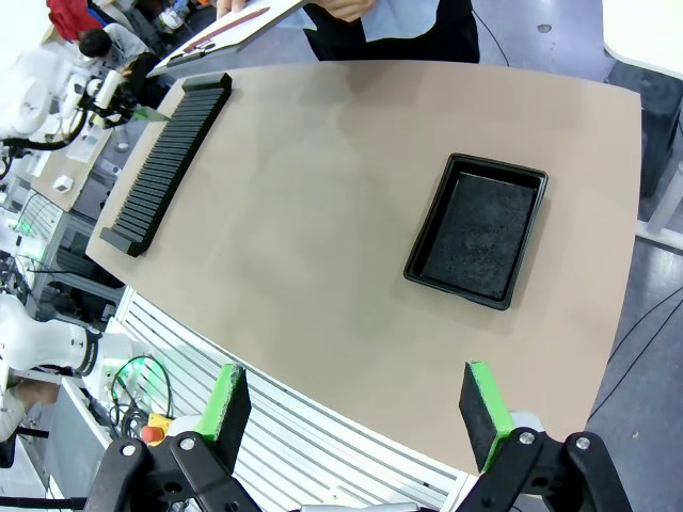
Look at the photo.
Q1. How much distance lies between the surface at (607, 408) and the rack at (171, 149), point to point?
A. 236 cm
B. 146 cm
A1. B.

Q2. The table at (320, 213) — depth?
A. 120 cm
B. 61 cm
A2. B.

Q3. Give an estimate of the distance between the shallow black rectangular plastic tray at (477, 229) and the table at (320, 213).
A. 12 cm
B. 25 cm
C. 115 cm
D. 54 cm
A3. B.

